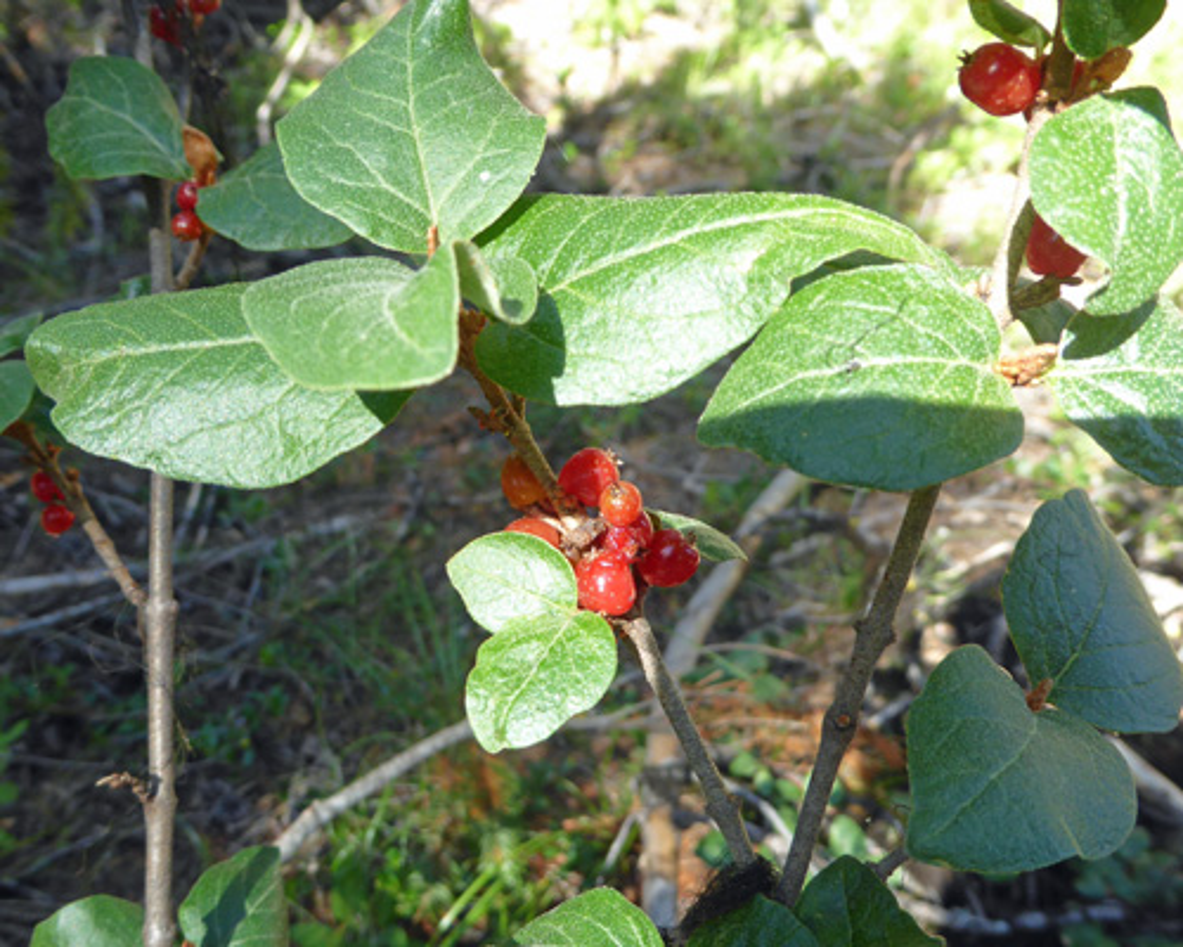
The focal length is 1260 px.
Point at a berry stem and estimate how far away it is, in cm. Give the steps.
Pixel: (689, 739)
Edge pixels: (632, 619), (748, 862)
Apparent size = √((748 − 632)² + (862 − 619)²) = 269 px
True size ≈ 3.0 cm
Distance = focal length × true size / apparent size = 1260 × 3.0 / 269 = 14.1 cm
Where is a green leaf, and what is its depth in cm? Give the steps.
Pixel: (663, 285)
Edge pixels: (479, 342), (904, 228)
Apparent size = √((904 − 479)² + (342 − 228)²) = 440 px
True size ≈ 3.9 cm
Distance = focal length × true size / apparent size = 1260 × 3.9 / 440 = 11.2 cm
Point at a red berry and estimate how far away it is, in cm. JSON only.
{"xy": [999, 79], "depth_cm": 11.8}
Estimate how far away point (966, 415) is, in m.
0.110
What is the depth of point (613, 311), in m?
0.111
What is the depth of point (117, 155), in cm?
18.8
